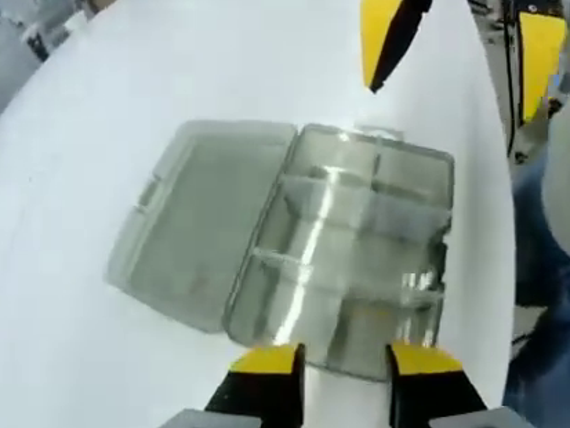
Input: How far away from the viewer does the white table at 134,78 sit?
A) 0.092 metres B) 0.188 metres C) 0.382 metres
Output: C) 0.382 metres
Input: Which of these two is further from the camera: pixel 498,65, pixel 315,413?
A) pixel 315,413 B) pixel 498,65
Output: B) pixel 498,65
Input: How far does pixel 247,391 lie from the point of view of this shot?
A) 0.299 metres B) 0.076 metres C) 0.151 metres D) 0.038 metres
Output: B) 0.076 metres
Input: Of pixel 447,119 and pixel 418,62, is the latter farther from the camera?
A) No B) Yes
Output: B) Yes
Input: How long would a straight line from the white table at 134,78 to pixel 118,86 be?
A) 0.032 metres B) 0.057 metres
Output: A) 0.032 metres
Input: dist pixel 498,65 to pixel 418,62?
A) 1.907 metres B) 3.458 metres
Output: A) 1.907 metres
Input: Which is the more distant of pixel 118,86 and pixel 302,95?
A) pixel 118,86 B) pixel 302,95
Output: A) pixel 118,86
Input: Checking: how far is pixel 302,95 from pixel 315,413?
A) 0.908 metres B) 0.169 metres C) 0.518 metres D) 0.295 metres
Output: D) 0.295 metres
